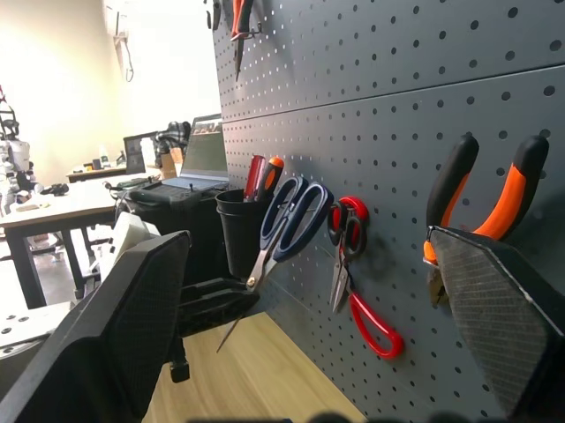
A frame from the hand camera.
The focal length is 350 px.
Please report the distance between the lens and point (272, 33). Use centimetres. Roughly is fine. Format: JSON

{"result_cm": 47}

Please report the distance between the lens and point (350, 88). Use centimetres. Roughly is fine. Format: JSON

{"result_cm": 34}

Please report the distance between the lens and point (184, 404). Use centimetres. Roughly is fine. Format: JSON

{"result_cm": 50}

